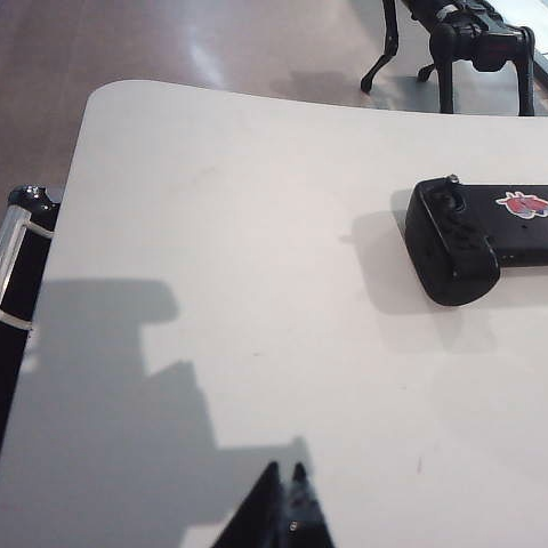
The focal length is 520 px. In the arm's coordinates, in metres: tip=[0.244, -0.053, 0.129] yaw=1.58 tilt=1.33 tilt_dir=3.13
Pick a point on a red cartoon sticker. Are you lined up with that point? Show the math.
Red cartoon sticker: pixel (528, 206)
Where the gripper would land if lowered straight down: below the picture
Error right in the picture ≈ 0.177 m
Error up in the picture ≈ 0.302 m
Picture right, in the arm's axes = (cos(yaw), sin(yaw)) = (cos(1.58), sin(1.58)) = (-0.009, 1.000)
Picture up, in the arm's axes = (-sin(yaw), cos(yaw)) = (-1.000, -0.009)
Move = error right × picture right + error up × picture up = 0.177 × (-0.009, 1.000) + 0.302 × (-1.000, -0.009) = (-0.304, 0.174) m
Goal = tip + move = (0.244, -0.053) + (-0.304, 0.174) = (-0.060, 0.121) m
Distance to move = √((-0.304)² + 0.174²) = 0.350 m
Lined up (within 0.02 m)? 0.350 ≥ 0.02, so no
